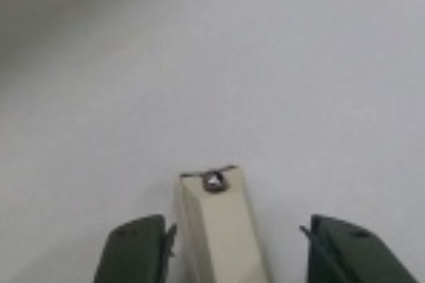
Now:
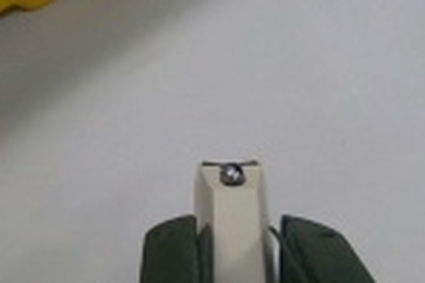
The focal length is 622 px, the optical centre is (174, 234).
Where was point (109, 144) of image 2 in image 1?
[53, 195]
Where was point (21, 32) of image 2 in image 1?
out of view
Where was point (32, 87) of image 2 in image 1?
out of view
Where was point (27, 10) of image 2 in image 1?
out of view
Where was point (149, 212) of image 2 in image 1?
out of view
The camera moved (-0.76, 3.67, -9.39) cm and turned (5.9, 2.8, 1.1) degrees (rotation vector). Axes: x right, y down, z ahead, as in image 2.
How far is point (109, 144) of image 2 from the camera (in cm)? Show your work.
Match in image 1: (53, 195)
Lens distortion: small
Corrected for the turn = (53, 195) rotated by (-5.9, -2.8, -1.1) degrees = (21, 262)
Disparity in y = 262 - 144 = 118 px
Pixels from centre = 262 - 234 = 28 px
Depth = (focal length * move down - pixels from centre * move ahead) / disparity = (622 * 3.67 - 28 * (-9.39)) / 118 = (2282.74 - (-262.92)) / 118 = 2545.66 / 118 = 21.6 cm
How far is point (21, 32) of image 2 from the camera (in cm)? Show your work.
Match in image 1: out of view, so can't triangulate
Estimated depth: about 24.4 cm
